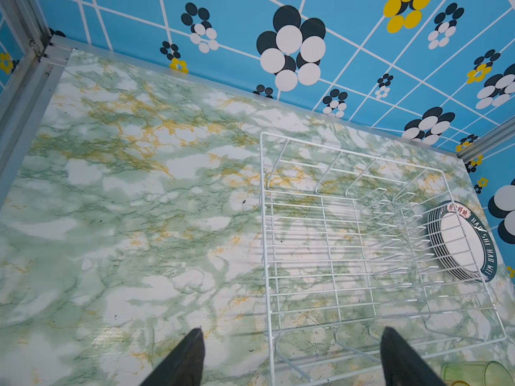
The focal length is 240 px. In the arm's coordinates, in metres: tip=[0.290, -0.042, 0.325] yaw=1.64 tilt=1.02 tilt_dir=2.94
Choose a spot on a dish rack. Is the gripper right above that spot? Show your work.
Dish rack: pixel (356, 276)
Where the gripper would land: (201, 343)
Gap right in the picture ≈ 0.284 m
Gap up in the picture ≈ 0.111 m
Picture right, in the arm's axes = (cos(yaw), sin(yaw)) = (cos(1.64), sin(1.64)) = (-0.069, 0.998)
Picture up, in the arm's axes = (-sin(yaw), cos(yaw)) = (-0.998, -0.069)
Move = gap right · picture right + gap up · picture up = 0.284 · (-0.069, 0.998) + 0.111 · (-0.998, -0.069) = (-0.130, 0.276) m
Target = tip + move = (0.290, -0.042) + (-0.130, 0.276) = (0.160, 0.234) m
Distance to move = √((-0.130)² + 0.276²) = 0.305 m
Lined up (within 0.02 m)? 0.305 ≥ 0.02, so no
